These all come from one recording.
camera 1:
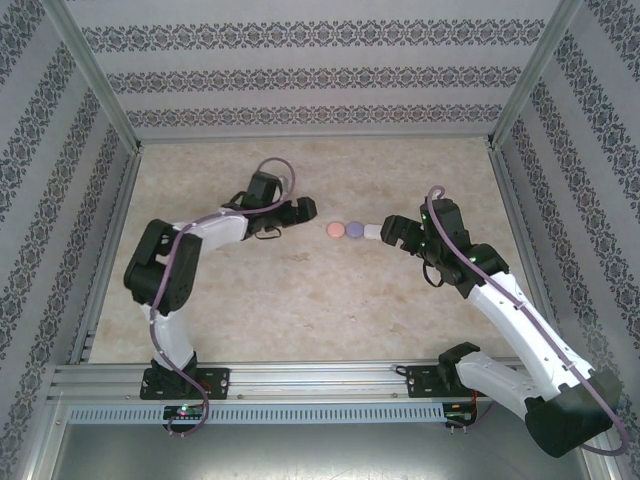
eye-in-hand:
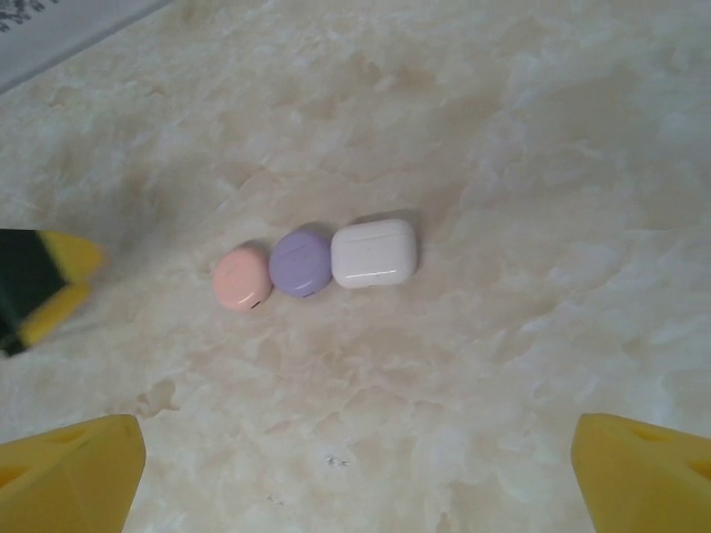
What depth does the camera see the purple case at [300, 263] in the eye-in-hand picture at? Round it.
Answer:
12 in
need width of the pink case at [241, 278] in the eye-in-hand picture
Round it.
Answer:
2 in
